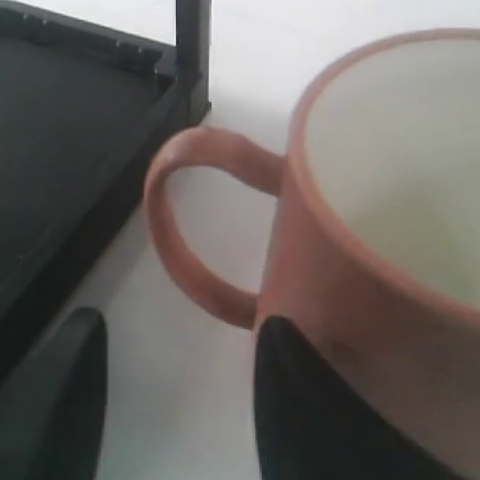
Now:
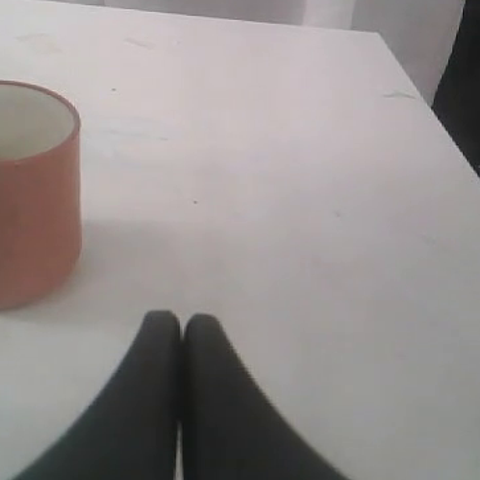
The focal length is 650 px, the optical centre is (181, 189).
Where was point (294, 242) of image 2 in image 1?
out of view
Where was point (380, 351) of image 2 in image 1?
out of view
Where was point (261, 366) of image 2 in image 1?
out of view
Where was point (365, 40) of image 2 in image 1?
out of view
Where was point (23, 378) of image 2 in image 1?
out of view
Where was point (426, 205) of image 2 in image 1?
out of view
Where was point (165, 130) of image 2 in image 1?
out of view
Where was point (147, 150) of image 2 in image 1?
out of view
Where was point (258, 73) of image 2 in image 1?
out of view
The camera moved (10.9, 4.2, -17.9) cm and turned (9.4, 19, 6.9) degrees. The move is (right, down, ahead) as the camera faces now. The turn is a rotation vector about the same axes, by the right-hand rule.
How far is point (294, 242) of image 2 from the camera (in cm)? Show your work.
In image 1: out of view, so can't triangulate
Depth by eye ~ 39.8 cm
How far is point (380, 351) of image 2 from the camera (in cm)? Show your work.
In image 1: out of view, so can't triangulate
Depth by eye ~ 33.1 cm
